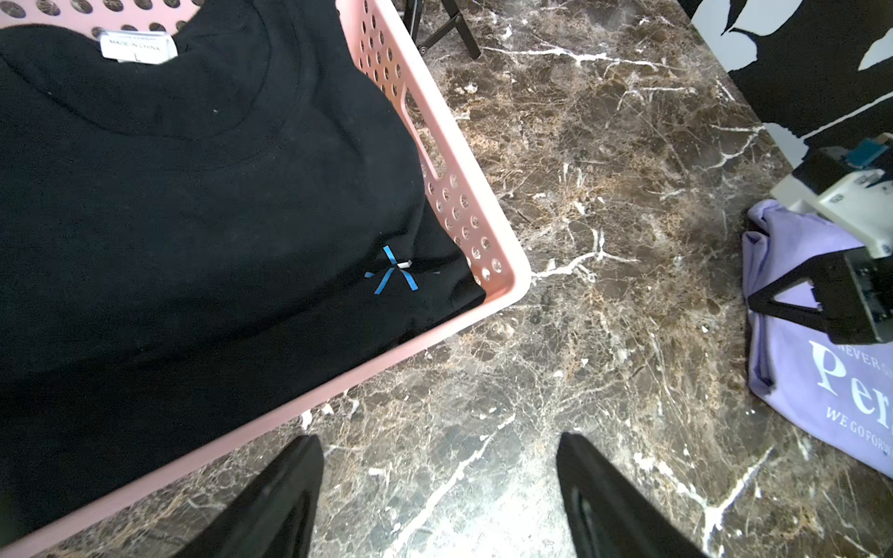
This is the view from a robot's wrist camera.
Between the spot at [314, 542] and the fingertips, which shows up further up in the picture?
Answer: the fingertips
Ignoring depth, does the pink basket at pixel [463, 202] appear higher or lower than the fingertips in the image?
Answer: higher
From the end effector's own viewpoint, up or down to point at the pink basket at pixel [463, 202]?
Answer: up
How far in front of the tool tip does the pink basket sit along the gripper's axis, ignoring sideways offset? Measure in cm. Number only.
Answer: 13.6
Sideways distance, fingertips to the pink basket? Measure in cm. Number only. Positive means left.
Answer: -1.5
